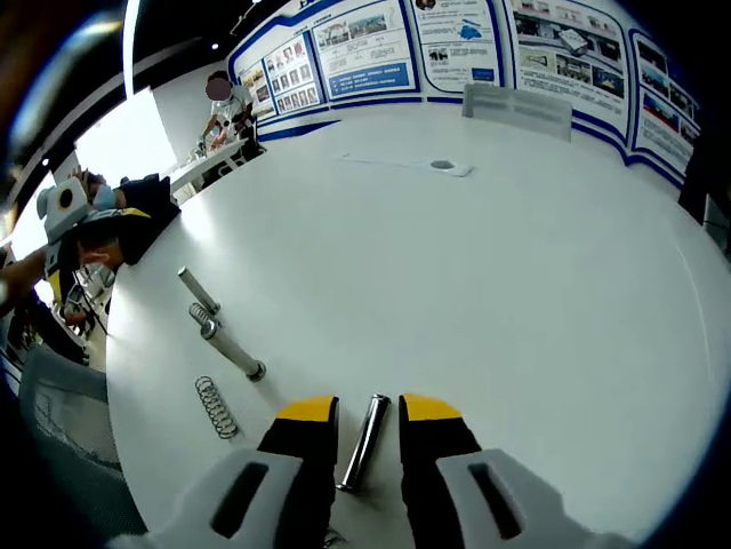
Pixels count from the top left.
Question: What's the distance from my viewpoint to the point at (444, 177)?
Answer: 315 millimeters

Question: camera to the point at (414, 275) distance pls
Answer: 194 millimeters

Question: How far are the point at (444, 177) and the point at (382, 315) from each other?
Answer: 248 millimeters

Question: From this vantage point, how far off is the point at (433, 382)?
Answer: 132 millimeters

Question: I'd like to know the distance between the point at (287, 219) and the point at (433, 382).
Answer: 268 millimeters

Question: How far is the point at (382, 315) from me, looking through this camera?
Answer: 172 millimeters

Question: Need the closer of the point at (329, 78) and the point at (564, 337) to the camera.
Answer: the point at (564, 337)

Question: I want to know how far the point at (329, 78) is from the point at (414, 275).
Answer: 2928 millimeters

